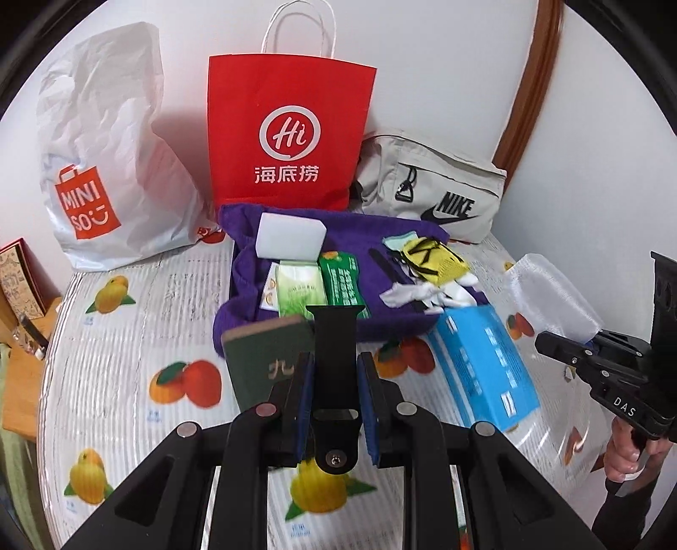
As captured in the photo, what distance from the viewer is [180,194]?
29.4cm

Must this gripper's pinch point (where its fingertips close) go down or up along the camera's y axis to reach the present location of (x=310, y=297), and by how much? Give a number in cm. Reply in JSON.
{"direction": "up", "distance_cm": 3.1}

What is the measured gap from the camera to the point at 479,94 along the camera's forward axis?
0.416 meters

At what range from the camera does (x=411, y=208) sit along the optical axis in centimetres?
43.1

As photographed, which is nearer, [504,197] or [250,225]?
[250,225]

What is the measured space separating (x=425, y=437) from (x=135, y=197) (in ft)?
1.093

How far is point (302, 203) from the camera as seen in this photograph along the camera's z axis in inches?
15.84

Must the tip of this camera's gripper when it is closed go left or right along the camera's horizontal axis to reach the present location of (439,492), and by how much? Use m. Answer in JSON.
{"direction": "right", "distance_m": 0.025}

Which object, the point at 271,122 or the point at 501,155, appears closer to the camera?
the point at 271,122

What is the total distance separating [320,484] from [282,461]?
17.2 centimetres

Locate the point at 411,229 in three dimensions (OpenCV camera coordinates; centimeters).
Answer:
(13.8, -11.3, 43.8)

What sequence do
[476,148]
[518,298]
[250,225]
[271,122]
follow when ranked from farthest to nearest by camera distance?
[476,148] → [250,225] → [271,122] → [518,298]

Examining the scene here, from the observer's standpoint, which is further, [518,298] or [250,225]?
[250,225]

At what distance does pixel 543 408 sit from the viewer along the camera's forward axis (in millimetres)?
265

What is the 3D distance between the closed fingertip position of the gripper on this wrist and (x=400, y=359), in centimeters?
18.7

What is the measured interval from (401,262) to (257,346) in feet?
0.859

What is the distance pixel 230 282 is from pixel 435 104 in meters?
0.547

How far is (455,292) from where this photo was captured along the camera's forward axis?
1.087ft

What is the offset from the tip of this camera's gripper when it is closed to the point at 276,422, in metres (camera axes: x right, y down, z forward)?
(-0.018, 0.007, -0.055)

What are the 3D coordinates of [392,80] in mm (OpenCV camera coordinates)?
(114, -416, 370)

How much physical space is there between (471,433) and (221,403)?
0.746 feet

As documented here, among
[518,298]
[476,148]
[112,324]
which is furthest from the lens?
[476,148]

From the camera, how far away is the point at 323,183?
38.8cm

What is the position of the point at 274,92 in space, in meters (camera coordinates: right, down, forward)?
(-0.077, -0.259, 0.254)

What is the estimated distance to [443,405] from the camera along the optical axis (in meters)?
0.262

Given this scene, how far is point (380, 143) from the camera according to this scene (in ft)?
1.251

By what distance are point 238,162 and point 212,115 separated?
0.083 m
